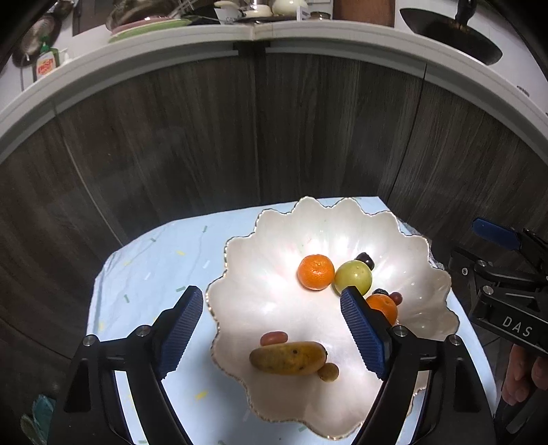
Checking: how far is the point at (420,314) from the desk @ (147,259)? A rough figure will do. 403 millimeters
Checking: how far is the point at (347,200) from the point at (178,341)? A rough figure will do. 268 millimeters
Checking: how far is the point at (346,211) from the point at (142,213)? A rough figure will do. 397 millimeters
